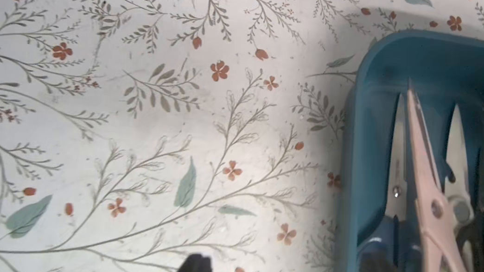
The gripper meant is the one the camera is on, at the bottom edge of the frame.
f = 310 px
Query: Say whether the arm needs to shift left or right to align with the pink scissors seen at <437, 224>. Tell me briefly.
Result: Confirmed: right.
Query: How close are the fingertips to the dark blue-handled scissors seen at <391, 239>, distance-wise? Tell me briefly.
Result: It's 0.187 m.
Query: I need the approach-axis distance from the fingertips to the pink scissors seen at <437, 224>. Tell me briefly.
Result: The pink scissors seen at <437, 224> are 0.087 m ahead.
